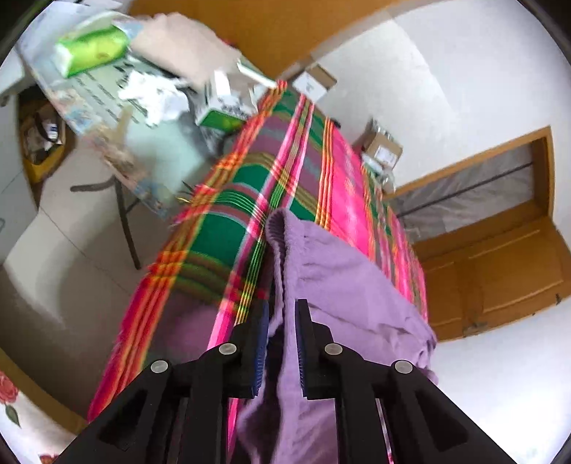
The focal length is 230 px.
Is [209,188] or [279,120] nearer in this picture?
[209,188]

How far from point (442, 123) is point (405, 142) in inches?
11.07

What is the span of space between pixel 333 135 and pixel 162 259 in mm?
432

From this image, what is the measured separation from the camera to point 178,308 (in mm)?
122

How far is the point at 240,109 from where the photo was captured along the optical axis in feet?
1.109

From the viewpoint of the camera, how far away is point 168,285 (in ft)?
0.422

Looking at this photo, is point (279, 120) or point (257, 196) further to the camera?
point (279, 120)

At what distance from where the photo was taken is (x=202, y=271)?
14.2 centimetres

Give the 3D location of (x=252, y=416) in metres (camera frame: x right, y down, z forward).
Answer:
(-0.023, 0.125, 0.116)

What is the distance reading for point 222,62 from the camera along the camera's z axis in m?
0.310

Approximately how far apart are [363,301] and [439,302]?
1.581 metres

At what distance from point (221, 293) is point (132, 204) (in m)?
0.718

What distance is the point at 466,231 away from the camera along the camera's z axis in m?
1.585

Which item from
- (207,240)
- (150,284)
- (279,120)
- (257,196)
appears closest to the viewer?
(150,284)

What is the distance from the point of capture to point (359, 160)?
0.533 meters

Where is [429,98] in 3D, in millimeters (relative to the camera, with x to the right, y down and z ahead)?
(805, -766, 914)

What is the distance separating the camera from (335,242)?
0.251 metres

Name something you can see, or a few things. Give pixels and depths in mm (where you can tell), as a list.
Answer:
- cluttered folding table (115,156): 219 mm
- purple knit garment (341,280): 245 mm
- wooden door (506,270)
- green tissue pack (93,54)
